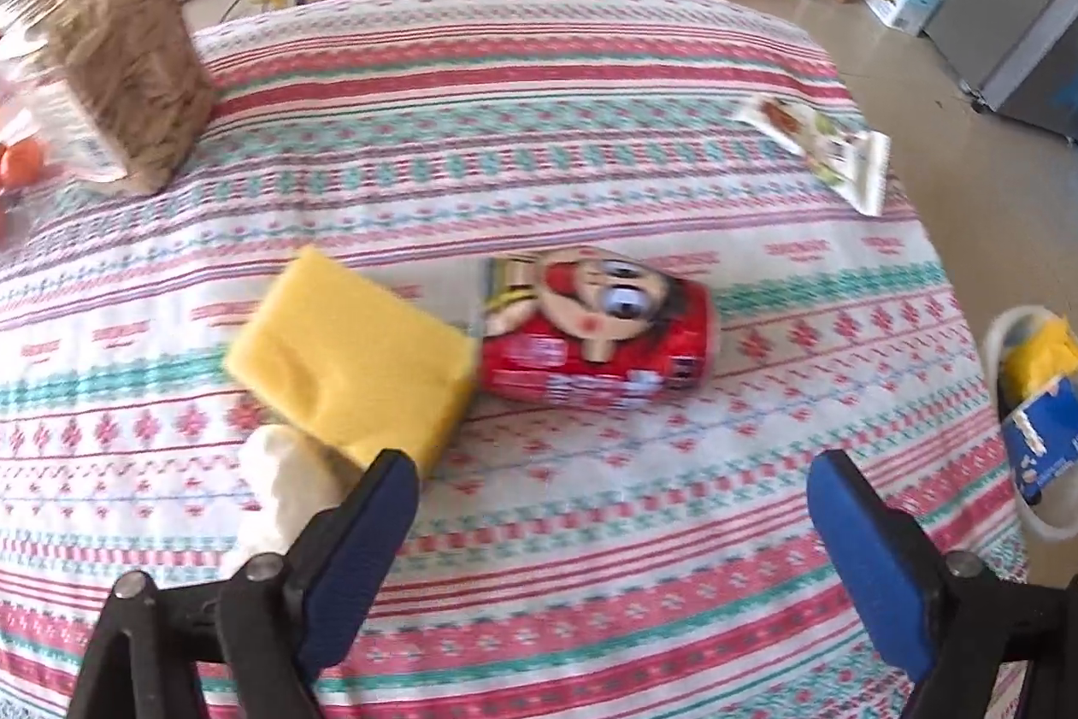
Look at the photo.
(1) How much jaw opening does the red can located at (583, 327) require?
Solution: 0.057 m
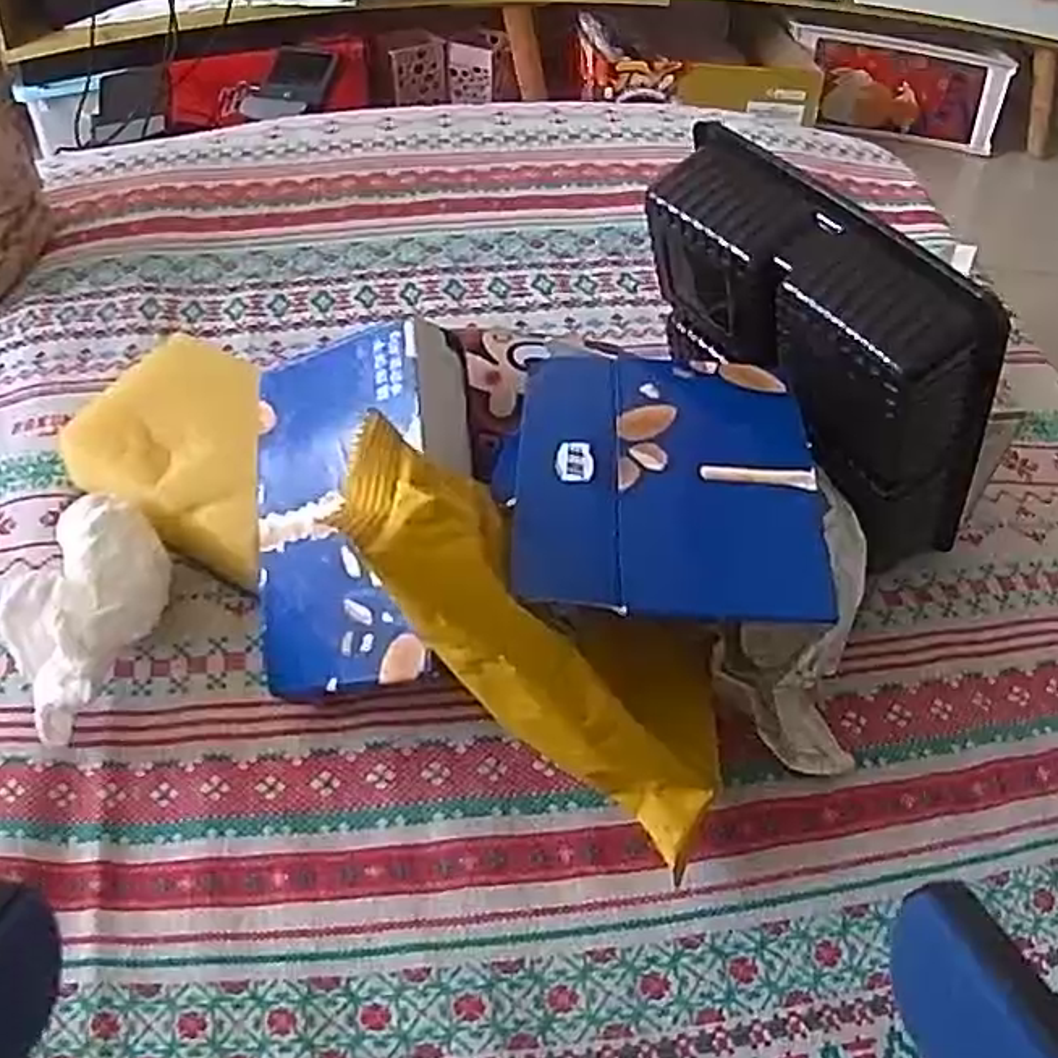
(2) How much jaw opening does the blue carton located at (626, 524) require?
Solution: 0.070 m
